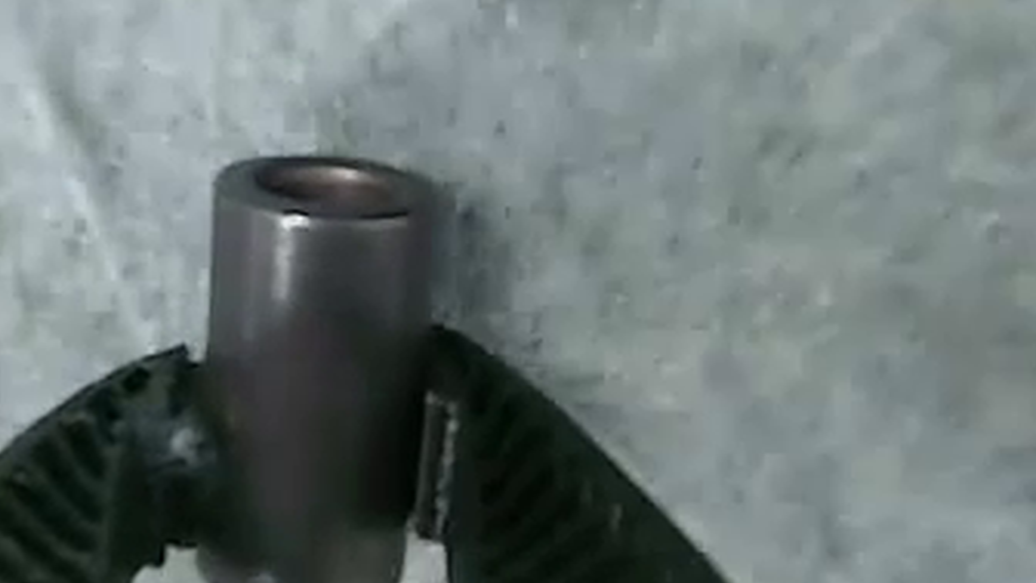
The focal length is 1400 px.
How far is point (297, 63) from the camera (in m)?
0.124
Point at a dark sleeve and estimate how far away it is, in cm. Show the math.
Position in the image: (312, 377)
Endpoints: (202, 378), (420, 396)
Apparent size = √((420 − 202)² + (396 − 378)²) = 219 px
Physical size ≈ 1.9 cm
Depth = focal length × physical size ÷ apparent size = 1400 × 1.9 ÷ 219 = 12.1 cm
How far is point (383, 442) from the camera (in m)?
0.121
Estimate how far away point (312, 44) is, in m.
0.123
